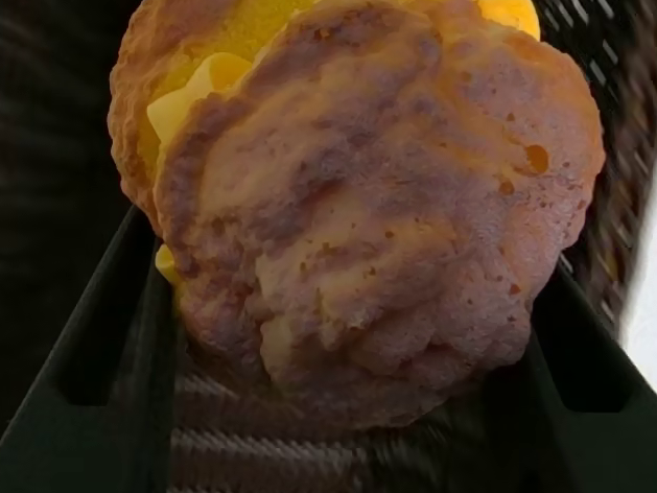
### Tell me the distance from the viewpoint to the surface at <18, 195>. [cm] Roughly is fine. Write numbers in words.
twenty-one centimetres

### What's the depth of the surface at <88, 26> in this frame? [cm] Roughly is fine. Write numbers in words.
twenty-three centimetres

### what is distance of the surface at <48, 235> to the camera
[cm] Roughly is fine. Write numbers in words.
twenty-three centimetres

